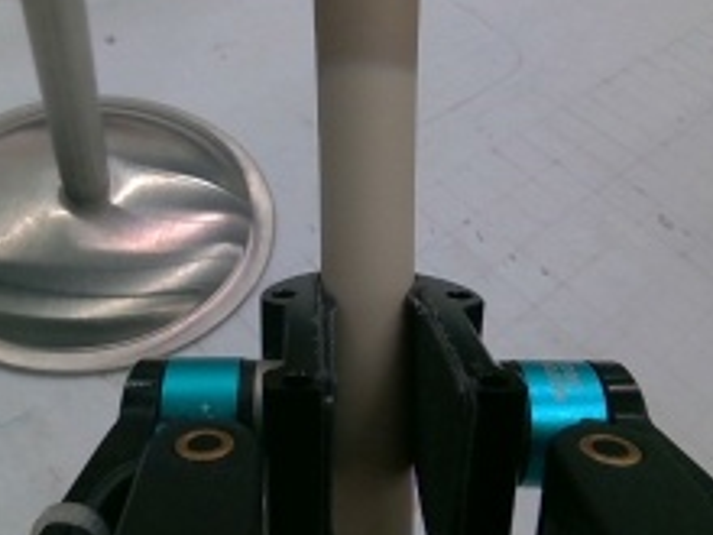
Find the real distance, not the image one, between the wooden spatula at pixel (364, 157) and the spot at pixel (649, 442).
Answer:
Going straight from the wooden spatula at pixel (364, 157) to the spot at pixel (649, 442) covers 5 centimetres.
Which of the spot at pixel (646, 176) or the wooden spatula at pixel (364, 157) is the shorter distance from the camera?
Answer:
In the depth comparison of the spot at pixel (646, 176) and the wooden spatula at pixel (364, 157), the closer one is the wooden spatula at pixel (364, 157).
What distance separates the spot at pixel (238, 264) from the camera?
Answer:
The camera is separated from the spot at pixel (238, 264) by 27 centimetres.
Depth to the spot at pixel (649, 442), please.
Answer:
The estimated depth of the spot at pixel (649, 442) from the camera is 7 centimetres.
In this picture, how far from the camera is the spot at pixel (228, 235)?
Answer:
The range from the camera to the spot at pixel (228, 235) is 28 centimetres.
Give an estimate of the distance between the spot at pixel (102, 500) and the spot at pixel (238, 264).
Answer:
A string stretched from the spot at pixel (102, 500) to the spot at pixel (238, 264) would measure 21 centimetres.
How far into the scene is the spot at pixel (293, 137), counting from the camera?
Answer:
The spot at pixel (293, 137) is at a depth of 33 centimetres.
